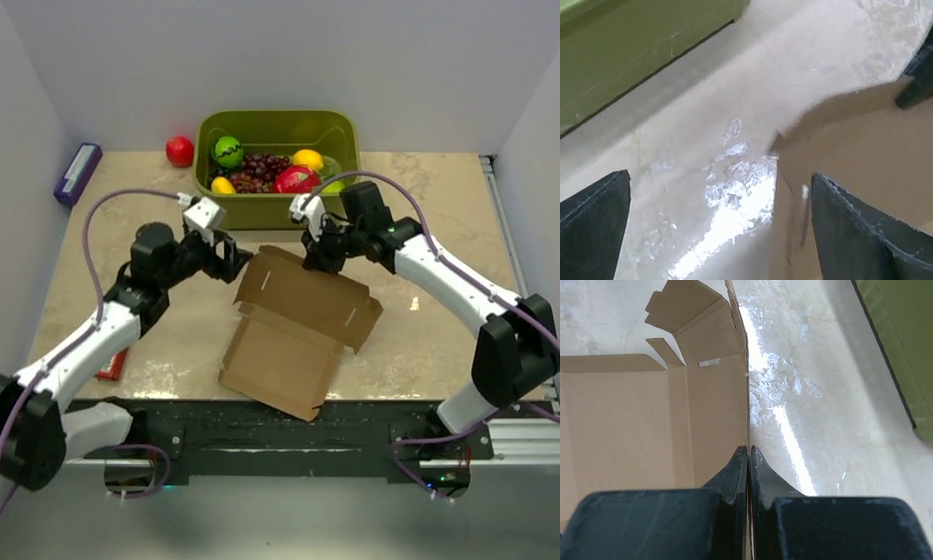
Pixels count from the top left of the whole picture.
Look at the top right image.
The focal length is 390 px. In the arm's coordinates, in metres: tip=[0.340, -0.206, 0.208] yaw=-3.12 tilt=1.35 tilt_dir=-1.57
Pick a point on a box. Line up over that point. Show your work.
Box: pixel (912, 158)
Going straight down, the gripper lands at: (712, 261)
Gap right in the image ~ 0.138 m
Gap up in the image ~ 0.055 m
Image right, in the arm's axes = (cos(yaw), sin(yaw)) = (cos(-3.12), sin(-3.12)) = (-1.000, -0.022)
Image up, in the arm's axes = (-sin(yaw), cos(yaw)) = (0.022, -1.000)
Move = gap right * image right + gap up * image up = 0.138 * (-1.000, -0.022) + 0.055 * (0.022, -1.000) = (-0.137, -0.058) m
Target = tip + move = (0.340, -0.206) + (-0.137, -0.058) = (0.203, -0.264) m
Length of the move = sqrt((-0.137)**2 + (-0.058)**2) = 0.149 m
Lined up before moving (within 0.02 m)? 0.149 >= 0.02, so no
